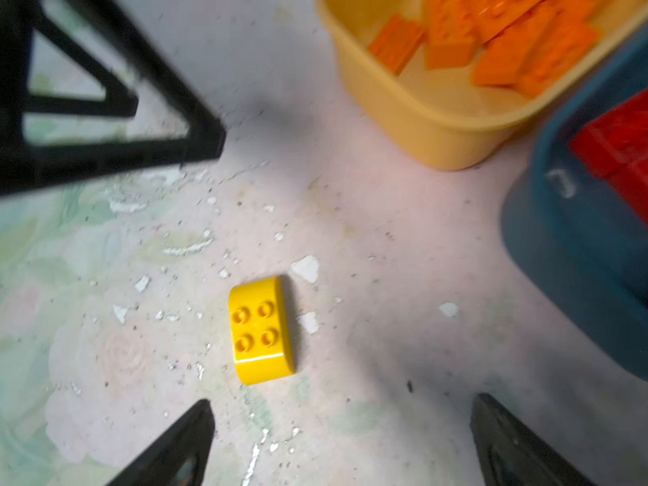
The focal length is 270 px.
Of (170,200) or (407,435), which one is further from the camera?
(170,200)

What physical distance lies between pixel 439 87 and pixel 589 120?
4.02 inches

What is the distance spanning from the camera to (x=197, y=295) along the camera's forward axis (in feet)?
0.68

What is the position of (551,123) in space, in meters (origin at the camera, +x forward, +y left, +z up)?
(0.129, -0.111, 0.055)

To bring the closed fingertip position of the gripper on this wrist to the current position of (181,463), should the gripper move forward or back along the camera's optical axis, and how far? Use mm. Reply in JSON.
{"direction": "back", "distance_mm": 17}

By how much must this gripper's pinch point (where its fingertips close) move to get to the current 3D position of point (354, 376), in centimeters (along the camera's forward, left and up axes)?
(8.2, -1.6, -2.8)

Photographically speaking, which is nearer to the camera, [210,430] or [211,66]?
[210,430]

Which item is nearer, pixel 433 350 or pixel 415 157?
pixel 433 350

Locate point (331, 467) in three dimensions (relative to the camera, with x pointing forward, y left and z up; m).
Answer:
(0.163, -0.005, -0.128)

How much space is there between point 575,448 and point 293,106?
0.958 ft

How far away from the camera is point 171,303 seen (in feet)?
0.68

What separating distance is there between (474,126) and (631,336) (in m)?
0.12

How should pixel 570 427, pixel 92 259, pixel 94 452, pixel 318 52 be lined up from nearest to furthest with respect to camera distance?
pixel 570 427
pixel 94 452
pixel 92 259
pixel 318 52

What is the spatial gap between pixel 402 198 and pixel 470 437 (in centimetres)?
15.0

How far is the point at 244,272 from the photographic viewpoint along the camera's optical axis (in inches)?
8.05

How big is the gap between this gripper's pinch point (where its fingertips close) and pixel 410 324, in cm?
10.1

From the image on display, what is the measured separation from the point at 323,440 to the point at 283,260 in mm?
113

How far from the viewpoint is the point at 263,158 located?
0.748ft

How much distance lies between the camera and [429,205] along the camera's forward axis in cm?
19.7

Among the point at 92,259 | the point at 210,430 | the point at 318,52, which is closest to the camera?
the point at 210,430

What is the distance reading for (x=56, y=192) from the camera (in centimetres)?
24.8

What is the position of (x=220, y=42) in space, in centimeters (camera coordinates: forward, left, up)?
(26.7, 9.6, 17.5)

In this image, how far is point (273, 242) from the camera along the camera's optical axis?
0.21 meters

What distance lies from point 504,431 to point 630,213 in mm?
195

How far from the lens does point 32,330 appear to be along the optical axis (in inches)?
8.59

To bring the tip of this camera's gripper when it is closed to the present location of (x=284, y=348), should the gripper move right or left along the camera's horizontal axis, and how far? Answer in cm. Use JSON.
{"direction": "left", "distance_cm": 2.8}

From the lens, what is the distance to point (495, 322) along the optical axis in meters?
0.17
